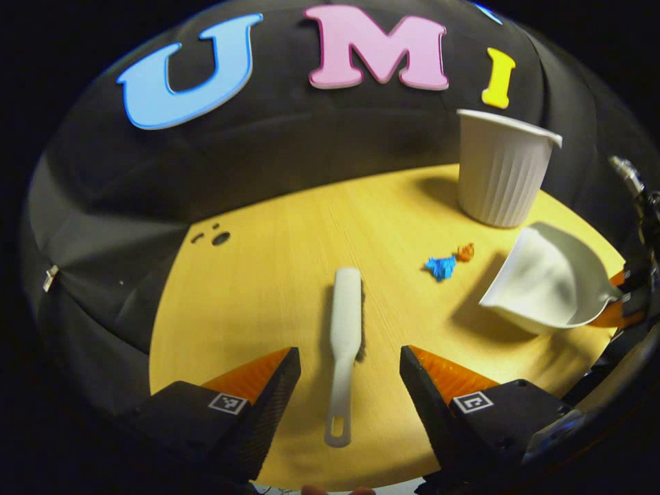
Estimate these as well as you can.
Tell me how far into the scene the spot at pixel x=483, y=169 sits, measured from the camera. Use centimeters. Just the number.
32.0
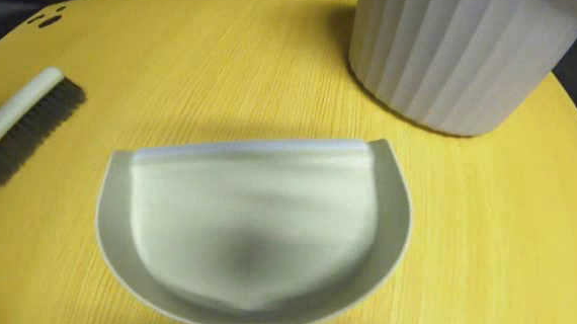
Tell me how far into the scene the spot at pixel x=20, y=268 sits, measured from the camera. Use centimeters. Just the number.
18.8
